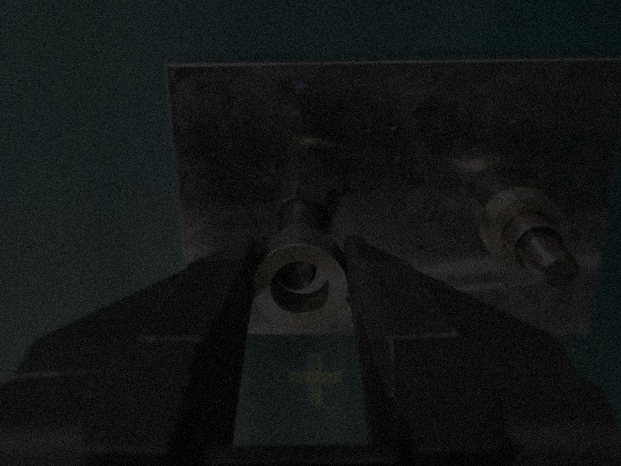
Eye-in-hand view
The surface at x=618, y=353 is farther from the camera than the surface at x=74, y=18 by 42 mm.
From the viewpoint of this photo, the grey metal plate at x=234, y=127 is 211 mm away.
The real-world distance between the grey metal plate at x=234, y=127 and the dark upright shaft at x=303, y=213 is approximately 40 mm.
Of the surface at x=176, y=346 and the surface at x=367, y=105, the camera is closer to the surface at x=176, y=346.
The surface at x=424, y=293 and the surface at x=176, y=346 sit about 44 mm from each other.
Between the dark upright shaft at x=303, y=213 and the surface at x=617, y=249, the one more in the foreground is the dark upright shaft at x=303, y=213.
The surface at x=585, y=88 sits 203 mm from the camera.
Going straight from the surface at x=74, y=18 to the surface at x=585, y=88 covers 175 mm.
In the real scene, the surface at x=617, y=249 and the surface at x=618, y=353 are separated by 48 mm, point to point.
